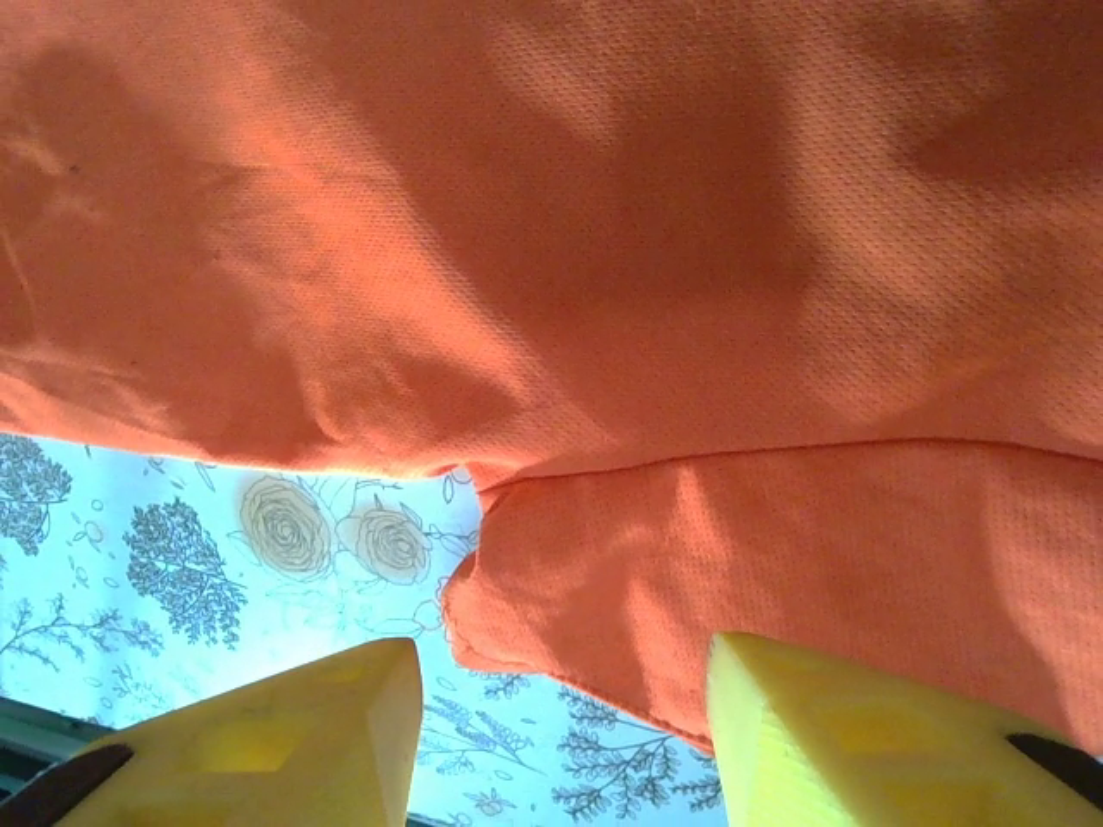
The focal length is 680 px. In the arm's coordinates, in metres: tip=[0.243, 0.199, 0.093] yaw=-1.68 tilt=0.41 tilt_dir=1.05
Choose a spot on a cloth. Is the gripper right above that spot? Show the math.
Cloth: pixel (729, 276)
Going straight down, the gripper lands at: (671, 489)
Gap right in the picture ≈ 0.011 m
Gap up in the picture ≈ 0.048 m
Picture right, in the arm's axes = (cos(yaw), sin(yaw)) = (cos(-1.68), sin(-1.68)) = (-0.109, -0.994)
Picture up, in the arm's axes = (-sin(yaw), cos(yaw)) = (0.994, -0.109)
Move = gap right × picture right + gap up × picture up = 0.011 × (-0.109, -0.994) + 0.048 × (0.994, -0.109) = (0.047, -0.016) m
New position = tip + move = (0.243, 0.199) + (0.047, -0.016) = (0.290, 0.183) m
Distance to move = √(0.047² + (-0.016)²) = 0.050 m
Lined up (within 0.02 m)? 0.050 ≥ 0.02, so no
